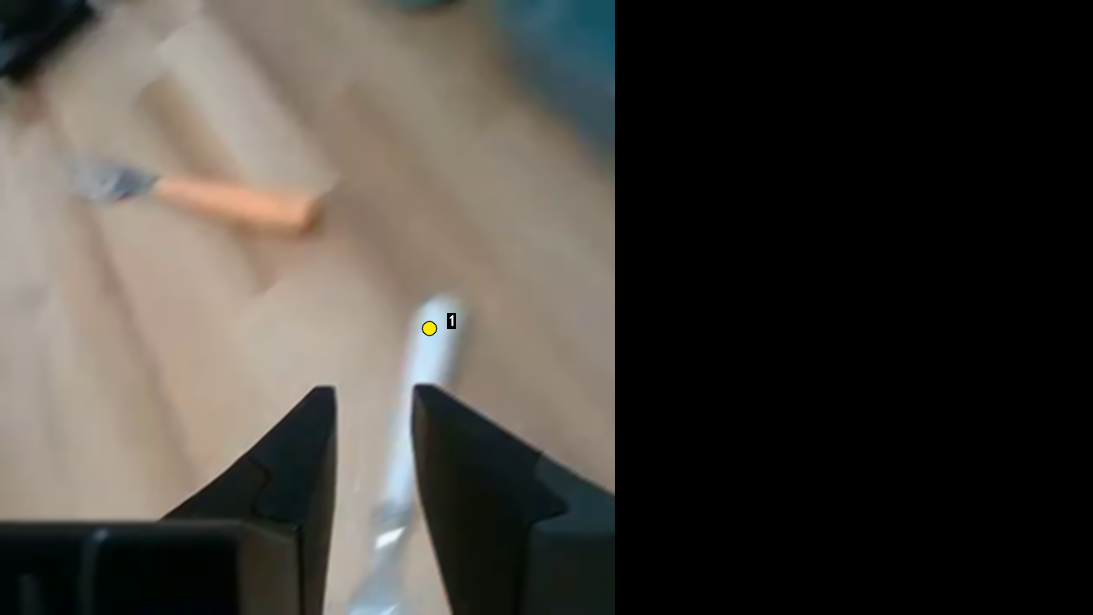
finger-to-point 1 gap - 122 mm
